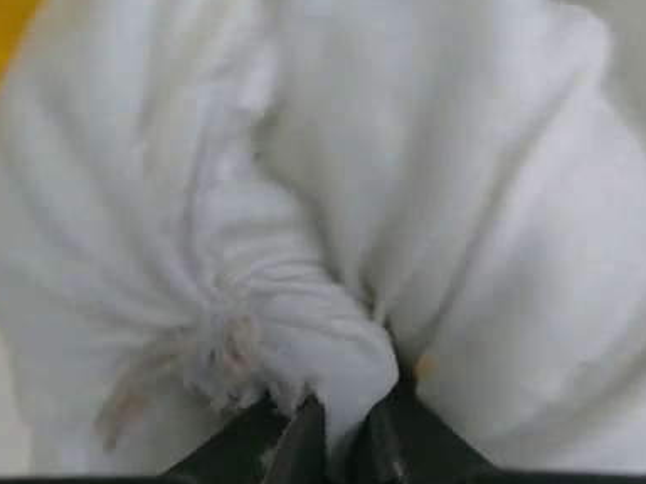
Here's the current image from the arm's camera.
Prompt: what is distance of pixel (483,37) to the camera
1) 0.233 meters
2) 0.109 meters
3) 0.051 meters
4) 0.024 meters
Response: 2)

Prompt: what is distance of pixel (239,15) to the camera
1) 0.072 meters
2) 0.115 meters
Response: 2)

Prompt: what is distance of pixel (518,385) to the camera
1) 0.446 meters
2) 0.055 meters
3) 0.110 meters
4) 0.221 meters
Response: 3)

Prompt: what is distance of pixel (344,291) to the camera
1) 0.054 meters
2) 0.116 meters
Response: 2)

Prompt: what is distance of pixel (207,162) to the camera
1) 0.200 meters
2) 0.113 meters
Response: 2)

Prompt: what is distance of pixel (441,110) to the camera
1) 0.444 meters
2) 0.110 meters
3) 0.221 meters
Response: 2)

